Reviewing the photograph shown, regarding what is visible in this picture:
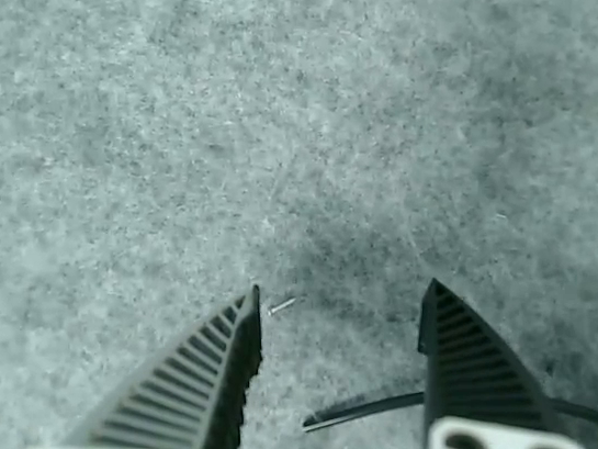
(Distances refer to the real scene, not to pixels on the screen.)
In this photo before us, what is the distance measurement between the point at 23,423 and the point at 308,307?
94mm

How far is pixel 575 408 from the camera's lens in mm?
150

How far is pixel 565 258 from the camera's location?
15.4 centimetres

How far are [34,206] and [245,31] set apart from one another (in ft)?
0.28

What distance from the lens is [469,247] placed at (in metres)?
0.15

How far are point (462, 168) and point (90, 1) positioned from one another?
127 millimetres

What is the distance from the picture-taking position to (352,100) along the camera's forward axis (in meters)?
0.15

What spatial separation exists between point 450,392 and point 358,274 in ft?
0.25

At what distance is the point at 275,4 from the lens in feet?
0.51

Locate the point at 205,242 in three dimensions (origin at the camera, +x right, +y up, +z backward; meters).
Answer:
(-0.029, -0.005, -0.155)

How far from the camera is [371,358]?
0.15m

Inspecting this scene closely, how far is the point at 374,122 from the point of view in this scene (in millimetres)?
155

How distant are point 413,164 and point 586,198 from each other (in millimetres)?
56

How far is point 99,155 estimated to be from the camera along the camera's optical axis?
155mm

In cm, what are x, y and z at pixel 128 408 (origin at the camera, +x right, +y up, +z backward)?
(-2.8, -3.1, -8.5)

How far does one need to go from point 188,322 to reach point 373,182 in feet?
0.24

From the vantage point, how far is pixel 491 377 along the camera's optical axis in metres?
0.08

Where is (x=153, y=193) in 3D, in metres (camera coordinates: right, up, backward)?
(-0.045, 0.010, -0.155)
